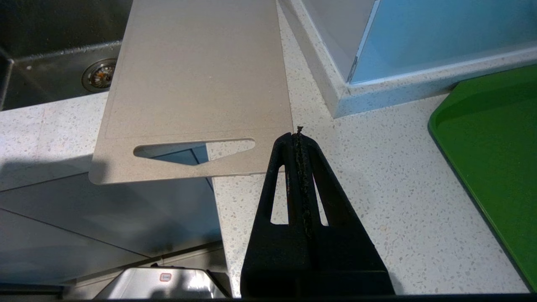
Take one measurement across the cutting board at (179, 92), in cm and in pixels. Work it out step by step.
Actual size ~ 25.3 cm
Edge pixels: (109, 92), (287, 92)
Size in the image = 287 - 109 = 178 px
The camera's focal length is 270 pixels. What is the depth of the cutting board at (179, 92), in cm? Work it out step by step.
Depth = focal length * actual size / size in the image = 270 * 25.3 / 178 = 38.4 cm
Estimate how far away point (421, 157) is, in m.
0.333
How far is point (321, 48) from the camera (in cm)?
35.8
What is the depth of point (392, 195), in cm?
30.9
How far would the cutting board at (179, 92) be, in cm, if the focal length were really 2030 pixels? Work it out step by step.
Depth = focal length * actual size / size in the image = 2030 * 25.3 / 178 = 288.5 cm
